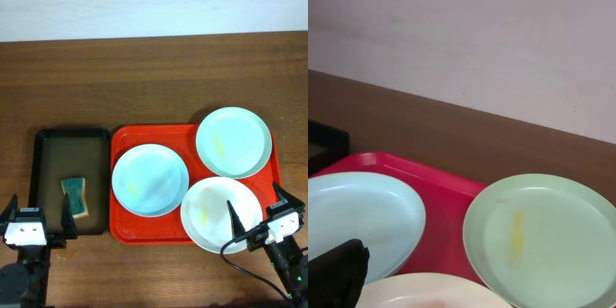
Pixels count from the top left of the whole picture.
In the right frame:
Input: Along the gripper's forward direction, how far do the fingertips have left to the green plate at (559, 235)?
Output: 17.7 cm.
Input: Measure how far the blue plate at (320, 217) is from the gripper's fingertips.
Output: 28.6 cm.
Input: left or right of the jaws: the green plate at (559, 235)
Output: Right.
